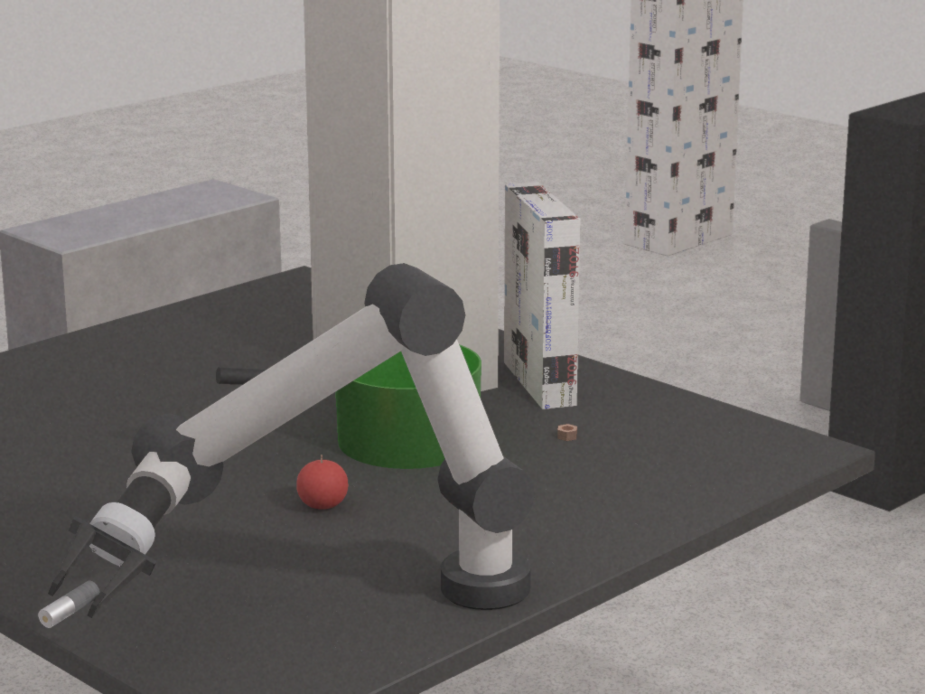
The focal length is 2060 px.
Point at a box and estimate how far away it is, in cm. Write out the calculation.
Position in the image: (541, 294)
Edges: (540, 406), (542, 185)
Size in the image = √((542 - 540)² + (406 - 185)²) = 221 px
Physical size ≈ 32.2 cm
Depth = focal length · physical size / size in the image = 2060 · 32.2 / 221 = 300.1 cm
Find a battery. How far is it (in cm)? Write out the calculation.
Position in the image: (69, 604)
Edges: (40, 621), (96, 587)
Size in the image = √((96 - 40)² + (621 - 587)²) = 66 px
Physical size ≈ 7.2 cm
Depth = focal length · physical size / size in the image = 2060 · 7.2 / 66 = 224.7 cm
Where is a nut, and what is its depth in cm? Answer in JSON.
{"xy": [567, 432], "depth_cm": 282.0}
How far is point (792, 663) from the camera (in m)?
3.802
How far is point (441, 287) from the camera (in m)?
2.193
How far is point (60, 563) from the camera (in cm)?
246.9
